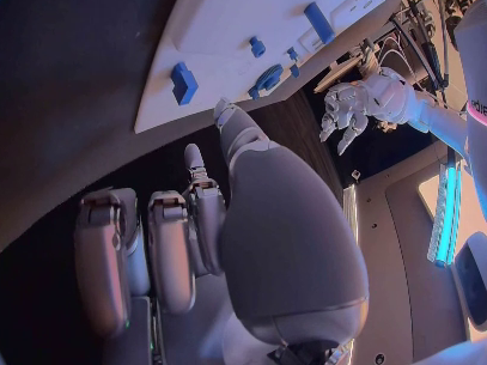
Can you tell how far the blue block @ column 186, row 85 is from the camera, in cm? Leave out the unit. 12.3
